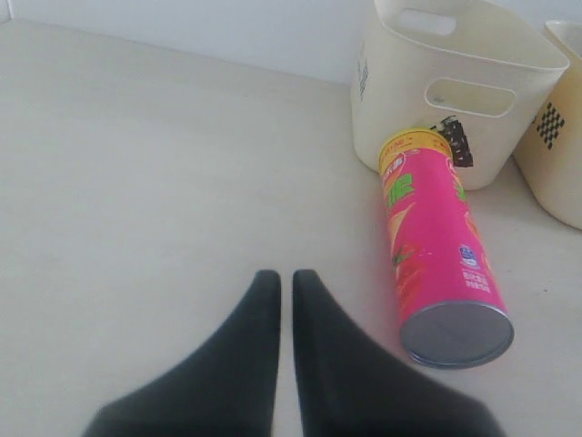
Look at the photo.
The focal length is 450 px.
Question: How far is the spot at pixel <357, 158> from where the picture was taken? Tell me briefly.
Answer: Approximately 0.500 metres.

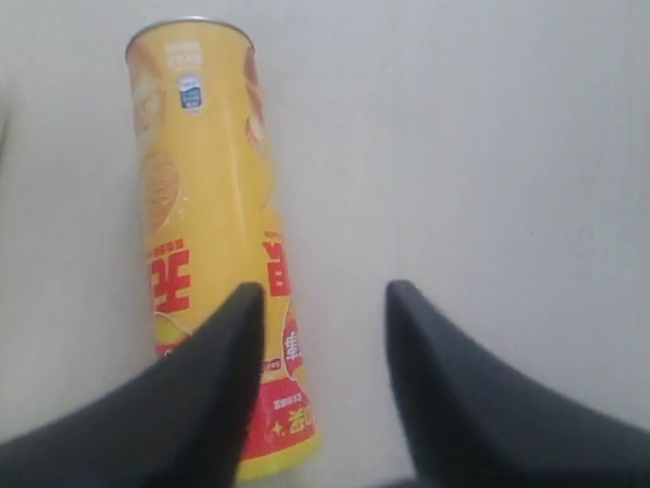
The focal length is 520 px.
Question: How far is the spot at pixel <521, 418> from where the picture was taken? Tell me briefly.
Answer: Approximately 0.067 metres.

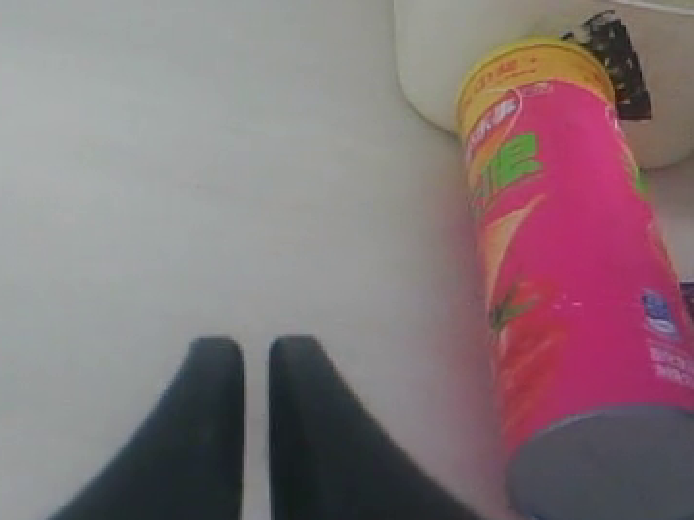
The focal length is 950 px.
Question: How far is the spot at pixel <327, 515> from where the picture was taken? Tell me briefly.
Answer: Approximately 0.075 metres.

